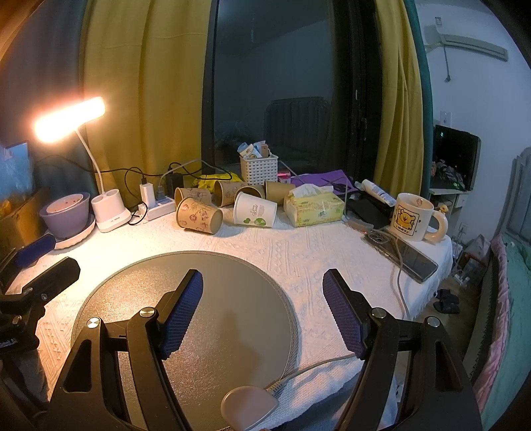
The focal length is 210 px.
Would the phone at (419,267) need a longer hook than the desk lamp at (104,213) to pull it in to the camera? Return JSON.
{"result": "no"}
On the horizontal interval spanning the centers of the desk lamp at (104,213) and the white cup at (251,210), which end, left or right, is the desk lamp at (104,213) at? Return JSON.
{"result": "left"}
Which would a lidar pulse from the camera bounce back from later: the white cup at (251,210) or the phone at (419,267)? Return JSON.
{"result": "the white cup"}
